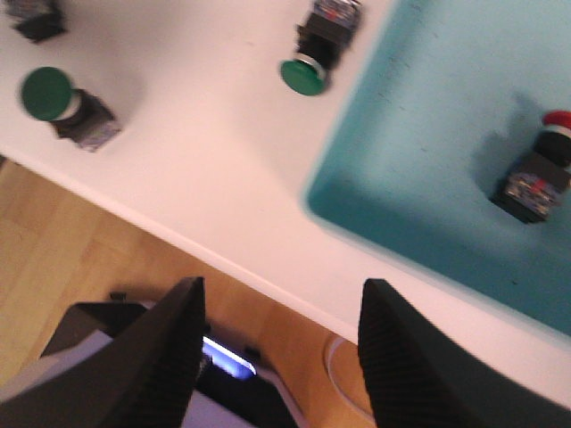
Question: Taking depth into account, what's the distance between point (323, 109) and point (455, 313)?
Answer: Around 0.187 meters, point to point.

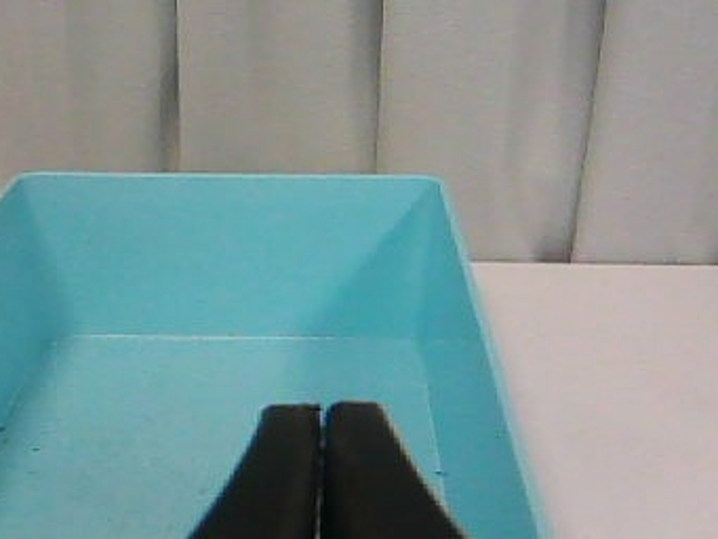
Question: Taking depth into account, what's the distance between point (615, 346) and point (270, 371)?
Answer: Around 0.202 meters, point to point.

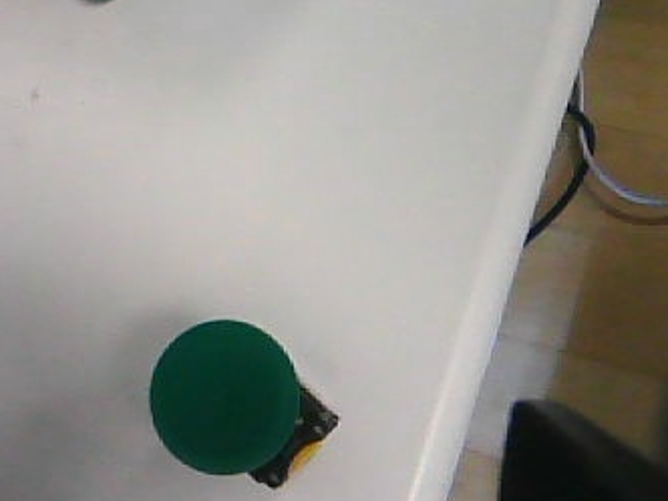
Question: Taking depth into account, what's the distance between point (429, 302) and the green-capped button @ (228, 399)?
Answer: Around 0.096 meters, point to point.

